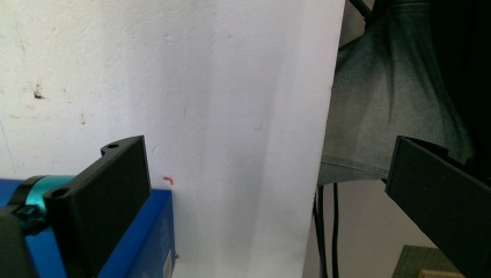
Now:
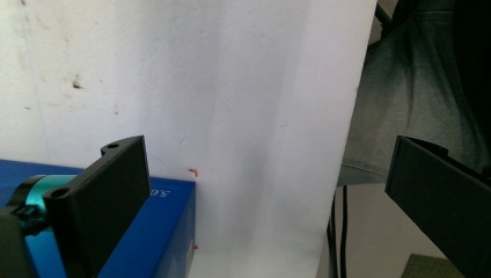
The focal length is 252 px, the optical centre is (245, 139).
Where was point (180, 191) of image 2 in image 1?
[154, 201]
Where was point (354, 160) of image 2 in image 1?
[338, 157]
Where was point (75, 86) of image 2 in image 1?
[37, 96]
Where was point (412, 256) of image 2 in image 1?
[405, 247]
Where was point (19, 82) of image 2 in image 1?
out of view
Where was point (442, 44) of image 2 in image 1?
[420, 37]
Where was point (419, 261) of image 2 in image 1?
[413, 252]
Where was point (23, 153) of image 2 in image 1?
out of view
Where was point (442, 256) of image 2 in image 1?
[435, 248]
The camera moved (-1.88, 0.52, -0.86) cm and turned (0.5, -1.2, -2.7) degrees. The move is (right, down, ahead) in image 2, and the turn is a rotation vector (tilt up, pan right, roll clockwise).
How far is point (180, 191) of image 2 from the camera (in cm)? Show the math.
Same point in image 1: (154, 201)
Lens distortion: small
Corrected for the turn = (154, 201) rotated by (-0.5, 1.2, 2.7) degrees = (157, 199)
Disparity in x = 157 − 180 = -23 px
Pixels from centre = 157 − 245 = -88 px
Depth = (focal length × move right − pixels from centre × move ahead) ÷ disparity = (252 × (-1.88) − (-88) × (-0.86)) ÷ (-23) = (-473.76 − 75.68) ÷ (-23) = -549.44 ÷ (-23) = 23.9 cm
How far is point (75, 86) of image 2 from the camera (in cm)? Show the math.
Same point in image 1: (37, 96)
Lens distortion: small
Corrected for the turn = (37, 96) rotated by (-0.5, 1.2, 2.7) degrees = (48, 90)
Disparity in x = 48 − 75 = -27 px
Pixels from centre = 48 − 245 = -197 px
Depth = (focal length × move right − pixels from centre × move ahead) ÷ disparity = (252 × (-1.88) − (-197) × (-0.86)) ÷ (-27) = (-473.76 − 169.42) ÷ (-27) = -643.18 ÷ (-27) = 23.8 cm
